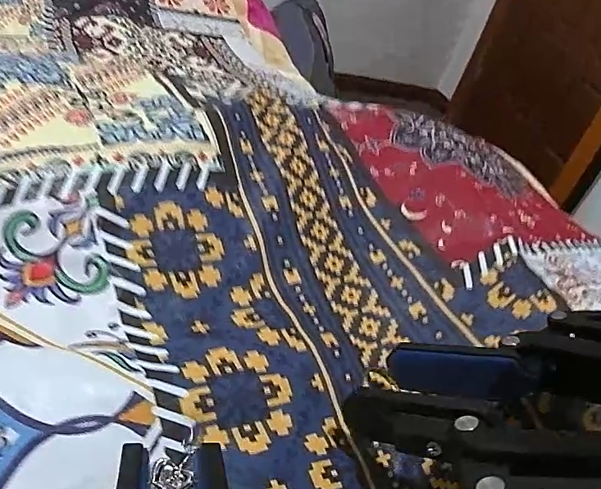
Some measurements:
Please determine how far apart the spot at 146,11 and the spot at 165,55 are.
a) 4 inches
b) 2 inches
a
Let me know the depth of the spot at 146,11.
a) 14 inches
b) 23 inches
b
Please tell me the depth of the spot at 228,291 as seen from the camera.
a) 4 inches
b) 8 inches
b
what is distance of the spot at 276,403 to the camera
a) 11 inches
b) 7 inches
b
From the camera, how far is the spot at 216,177?
a) 9 inches
b) 19 inches
a
Could you estimate how far the spot at 293,276 is from the camera?
a) 4 inches
b) 9 inches
b
What's the depth of the spot at 161,360 in this frame?
a) 51 inches
b) 7 inches
c) 13 inches
d) 26 inches
b
The spot at 165,55 is how far from the camera?
a) 8 inches
b) 34 inches
c) 21 inches
d) 13 inches
c
